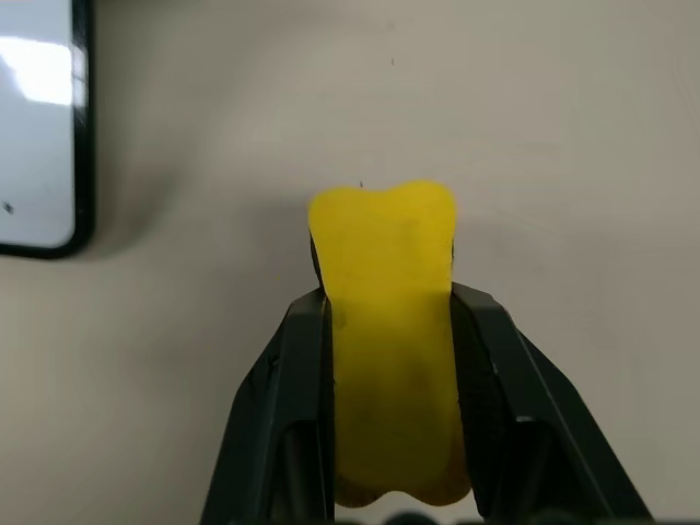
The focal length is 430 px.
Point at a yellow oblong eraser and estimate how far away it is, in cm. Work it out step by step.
Position in the image: (384, 328)
Edge pixels: (381, 191), (395, 490)
Size in pixels = sqrt((395 - 381)**2 + (490 - 191)**2) = 299 px
Physical size ~ 6.4 cm
Distance from the camera = focal length * physical size / size in pixels = 430 * 6.4 / 299 = 9.2 cm
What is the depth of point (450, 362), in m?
0.087
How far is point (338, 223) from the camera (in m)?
0.100
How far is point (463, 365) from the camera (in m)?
0.082
